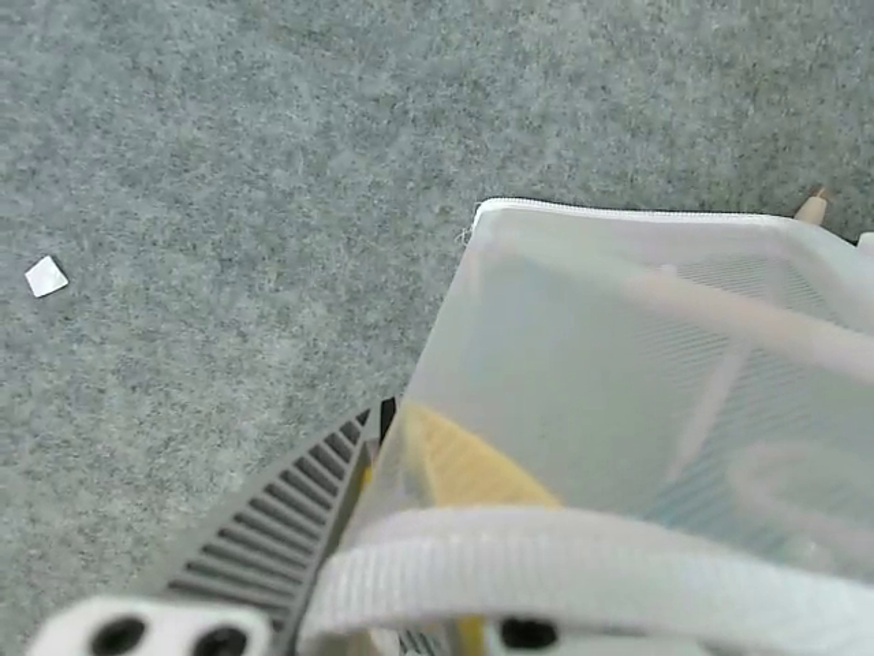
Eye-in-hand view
The small white scrap @ 47,279 lies at roughly 24.5 centimeters from the camera.
In reality, the small white scrap @ 47,279 is 1.3 centimeters wide.
